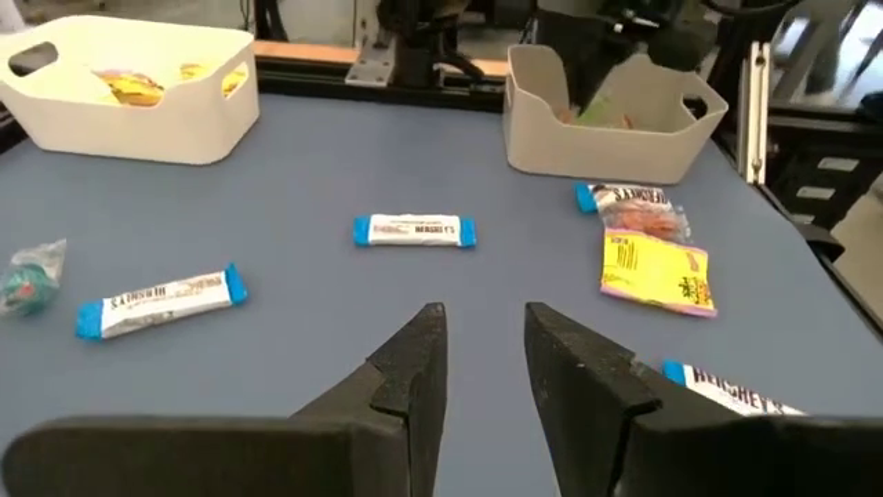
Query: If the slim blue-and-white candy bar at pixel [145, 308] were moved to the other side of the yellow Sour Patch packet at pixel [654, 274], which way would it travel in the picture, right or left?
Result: right
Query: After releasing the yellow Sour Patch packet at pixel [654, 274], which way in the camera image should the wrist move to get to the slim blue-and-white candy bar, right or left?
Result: left
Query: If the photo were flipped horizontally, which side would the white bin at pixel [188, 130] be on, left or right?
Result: right
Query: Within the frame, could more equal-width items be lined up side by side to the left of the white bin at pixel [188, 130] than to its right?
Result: no
